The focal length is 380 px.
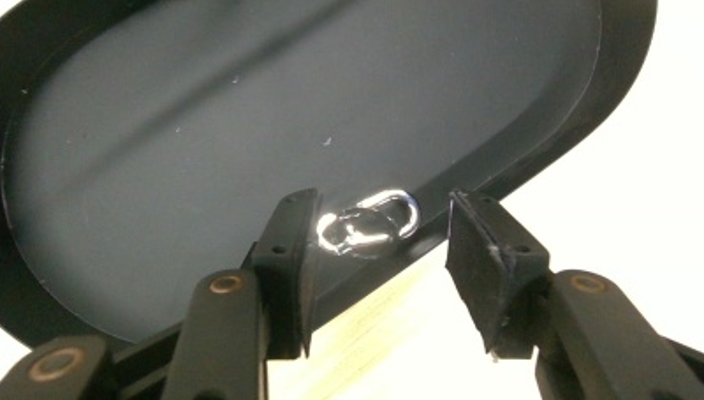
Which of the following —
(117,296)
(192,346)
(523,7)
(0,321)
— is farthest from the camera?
(523,7)

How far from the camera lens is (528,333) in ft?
0.254

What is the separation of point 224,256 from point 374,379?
89 mm

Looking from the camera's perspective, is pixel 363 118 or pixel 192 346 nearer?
pixel 192 346

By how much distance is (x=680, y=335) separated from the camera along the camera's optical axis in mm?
200

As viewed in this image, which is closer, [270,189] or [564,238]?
[270,189]

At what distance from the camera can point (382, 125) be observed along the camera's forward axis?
17.5 centimetres

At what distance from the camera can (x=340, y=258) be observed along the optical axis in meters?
0.173

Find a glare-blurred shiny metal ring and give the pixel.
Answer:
(368,224)

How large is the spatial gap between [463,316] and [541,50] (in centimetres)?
13.5

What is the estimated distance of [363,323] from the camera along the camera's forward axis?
6.95 inches

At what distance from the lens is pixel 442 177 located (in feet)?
0.589

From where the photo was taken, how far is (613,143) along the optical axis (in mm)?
193

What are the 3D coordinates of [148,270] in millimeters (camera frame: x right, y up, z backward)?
(-88, -30, -163)

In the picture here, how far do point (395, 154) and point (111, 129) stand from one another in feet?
0.404

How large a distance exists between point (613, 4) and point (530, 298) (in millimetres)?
184

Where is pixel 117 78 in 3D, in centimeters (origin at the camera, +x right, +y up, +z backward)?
(-10.0, 5.2, -16.0)

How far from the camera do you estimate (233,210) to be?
16.8 centimetres
